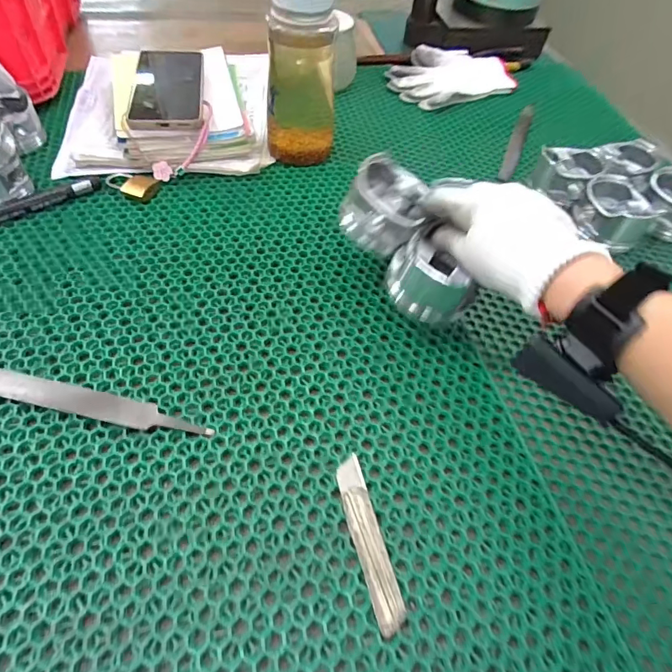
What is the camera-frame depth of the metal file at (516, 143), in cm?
61.9
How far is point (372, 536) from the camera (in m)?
0.281
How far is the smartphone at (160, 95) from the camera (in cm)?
51.6
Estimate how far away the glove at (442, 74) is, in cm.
69.6
